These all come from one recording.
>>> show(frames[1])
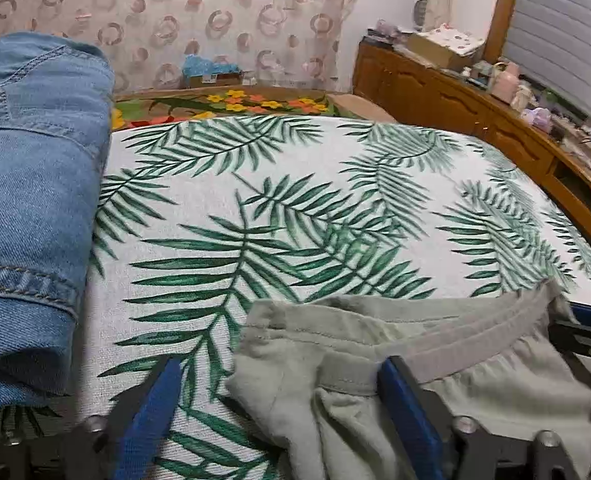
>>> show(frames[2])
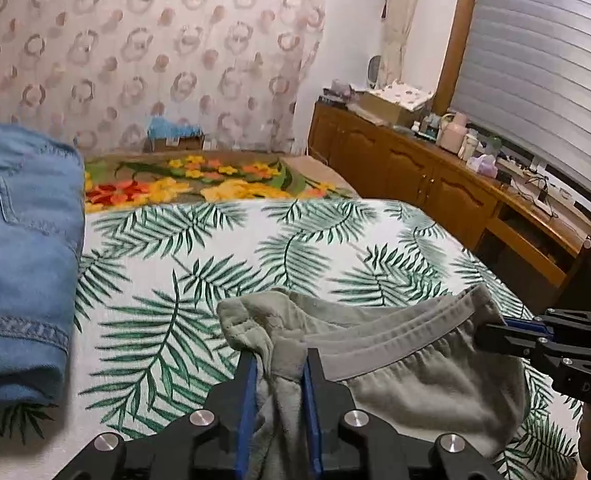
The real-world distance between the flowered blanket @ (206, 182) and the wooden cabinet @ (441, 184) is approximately 108.8cm.
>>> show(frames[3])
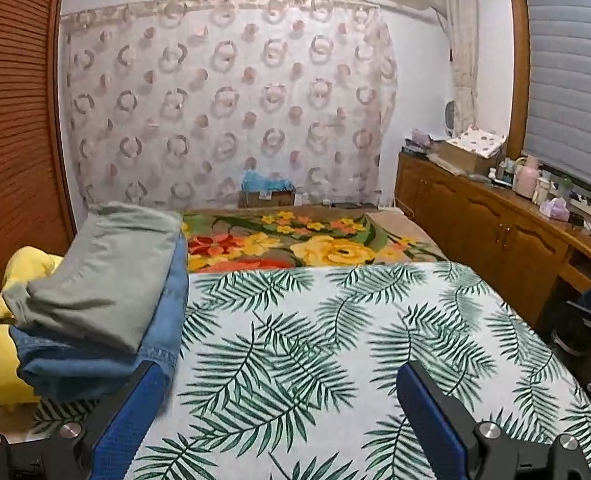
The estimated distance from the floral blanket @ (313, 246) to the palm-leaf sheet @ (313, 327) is 85.0cm.
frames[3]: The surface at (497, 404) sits 26.7cm from the camera.
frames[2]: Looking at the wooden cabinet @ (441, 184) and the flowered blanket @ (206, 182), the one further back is the wooden cabinet.
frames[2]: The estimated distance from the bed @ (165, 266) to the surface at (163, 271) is 0.7cm.
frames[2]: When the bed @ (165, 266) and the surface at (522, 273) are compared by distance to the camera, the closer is the bed @ (165, 266).
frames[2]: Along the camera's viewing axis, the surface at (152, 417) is 15.0cm out.
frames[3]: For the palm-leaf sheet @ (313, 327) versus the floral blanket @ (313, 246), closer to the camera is the palm-leaf sheet.
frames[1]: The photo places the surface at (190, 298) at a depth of 13.7cm.
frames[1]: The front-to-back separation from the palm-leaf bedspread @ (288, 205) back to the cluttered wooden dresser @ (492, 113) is 98.8cm.
